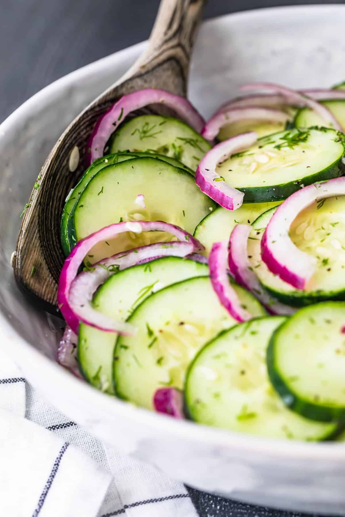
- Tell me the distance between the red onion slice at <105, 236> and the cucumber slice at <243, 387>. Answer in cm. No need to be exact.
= 8
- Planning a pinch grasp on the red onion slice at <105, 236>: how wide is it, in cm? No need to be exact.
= 5
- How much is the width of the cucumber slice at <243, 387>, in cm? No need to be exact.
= 4
